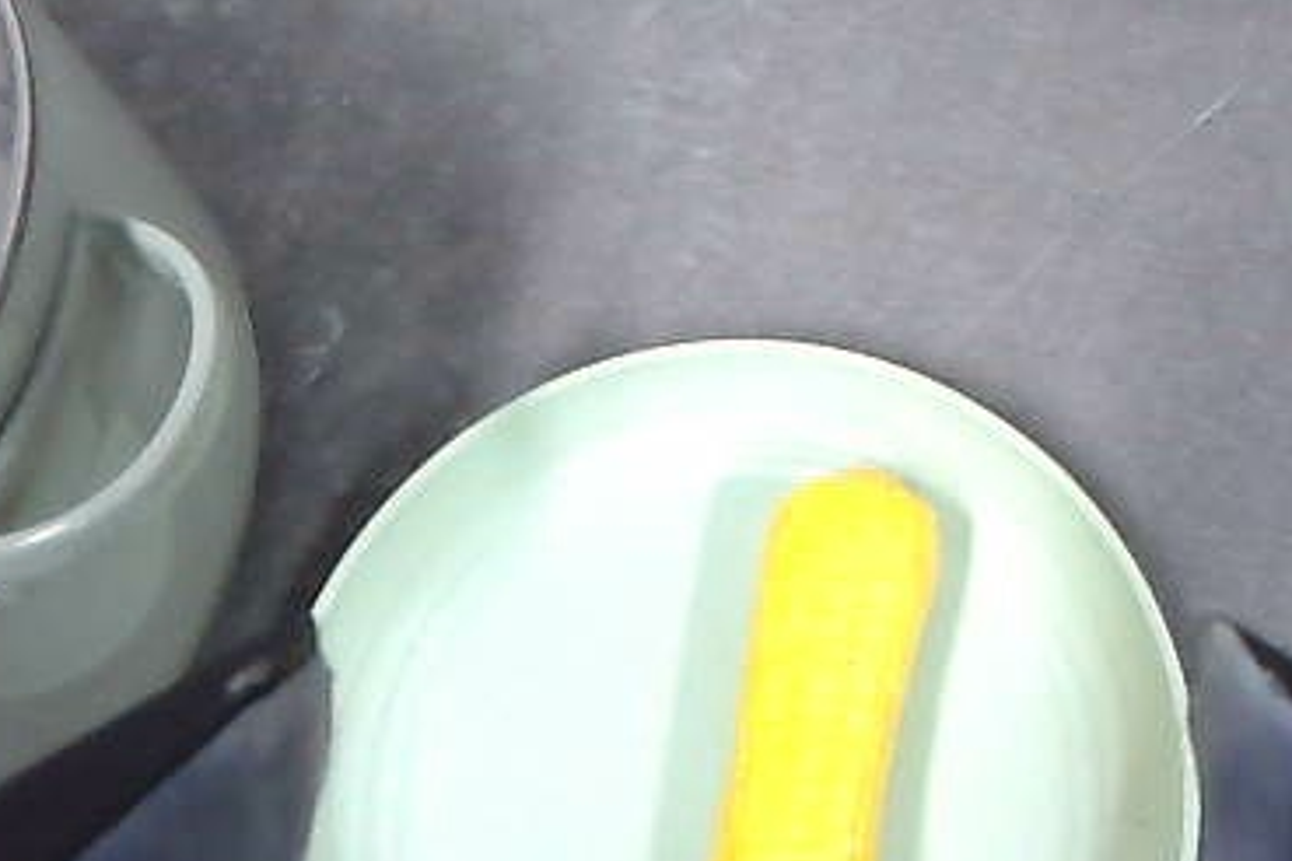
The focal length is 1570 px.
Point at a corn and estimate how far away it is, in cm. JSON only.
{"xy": [849, 575], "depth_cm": 33.9}
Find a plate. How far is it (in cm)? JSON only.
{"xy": [537, 617], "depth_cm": 37.7}
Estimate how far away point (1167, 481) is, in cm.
38.5
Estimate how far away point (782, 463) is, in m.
0.386
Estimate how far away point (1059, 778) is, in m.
0.348
